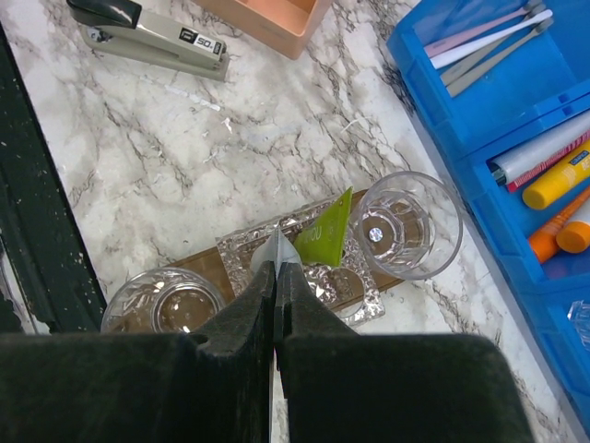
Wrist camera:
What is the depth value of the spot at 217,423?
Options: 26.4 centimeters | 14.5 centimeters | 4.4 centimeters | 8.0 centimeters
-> 4.4 centimeters
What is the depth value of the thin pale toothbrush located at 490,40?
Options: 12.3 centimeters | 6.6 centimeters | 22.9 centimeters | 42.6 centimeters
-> 42.6 centimeters
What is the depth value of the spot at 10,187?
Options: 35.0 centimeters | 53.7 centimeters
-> 35.0 centimeters
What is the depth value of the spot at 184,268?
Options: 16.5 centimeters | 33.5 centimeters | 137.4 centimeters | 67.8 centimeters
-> 33.5 centimeters
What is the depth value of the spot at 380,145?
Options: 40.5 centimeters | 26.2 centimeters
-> 40.5 centimeters
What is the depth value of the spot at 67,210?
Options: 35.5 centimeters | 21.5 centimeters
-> 35.5 centimeters
